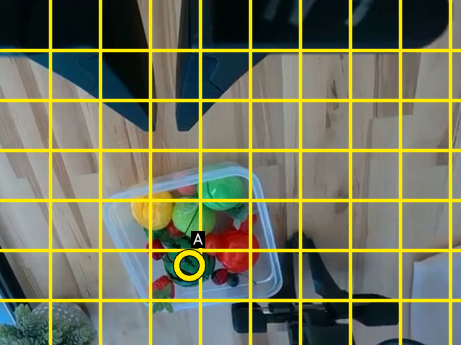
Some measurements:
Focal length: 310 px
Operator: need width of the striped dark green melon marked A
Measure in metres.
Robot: Looks like 0.064 m.
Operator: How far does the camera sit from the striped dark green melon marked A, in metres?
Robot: 0.378 m, roughly.
